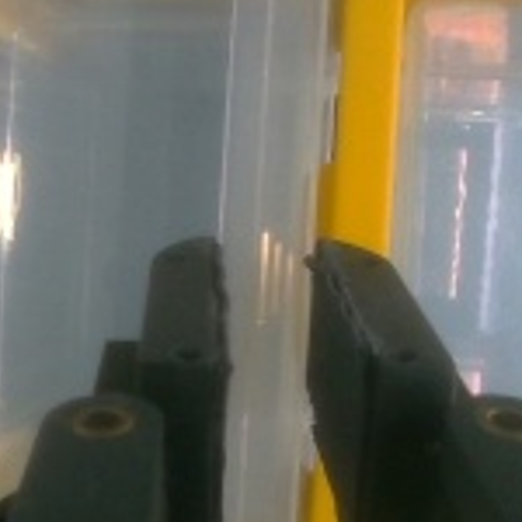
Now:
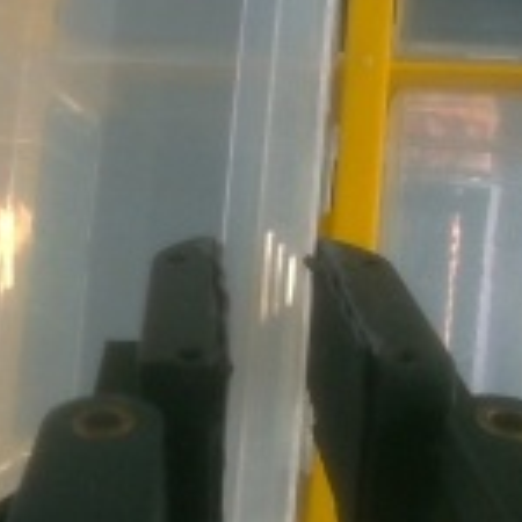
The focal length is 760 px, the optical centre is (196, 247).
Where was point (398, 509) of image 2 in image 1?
on the gripper
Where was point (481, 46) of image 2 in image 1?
out of view
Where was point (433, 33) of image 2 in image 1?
out of view
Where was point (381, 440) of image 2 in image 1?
on the gripper
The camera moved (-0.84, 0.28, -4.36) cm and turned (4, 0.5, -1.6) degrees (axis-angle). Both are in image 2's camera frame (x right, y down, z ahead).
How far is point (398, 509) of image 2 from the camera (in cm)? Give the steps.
In image 1: it moves with the camera, so can't triangulate
Estimated depth ≈ 6.8 cm
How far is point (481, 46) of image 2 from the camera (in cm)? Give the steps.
In image 1: out of view, so can't triangulate
Estimated depth ≈ 20.1 cm
